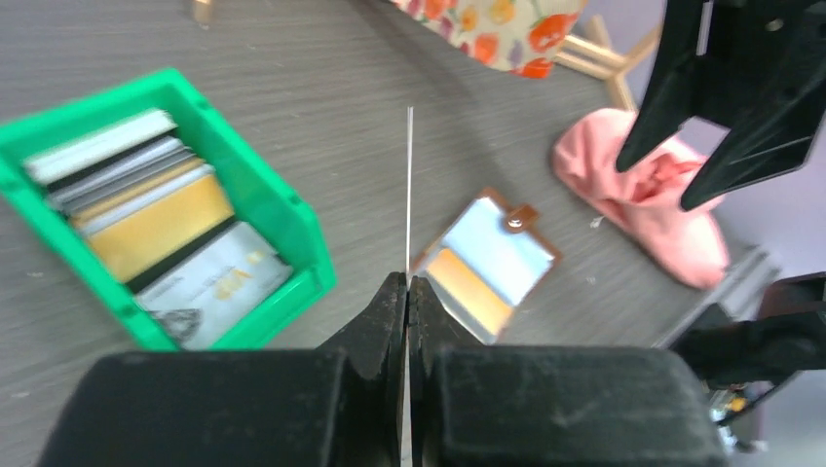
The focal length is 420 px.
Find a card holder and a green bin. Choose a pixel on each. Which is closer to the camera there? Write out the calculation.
Card holder: at (489, 260), depth ≈ 39.7 cm
Green bin: at (271, 206), depth ≈ 28.3 cm
Depths: 28.3 < 39.7
Answer: green bin
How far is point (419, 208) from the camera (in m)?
0.41
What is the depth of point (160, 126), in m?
0.28
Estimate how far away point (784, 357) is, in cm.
37.9
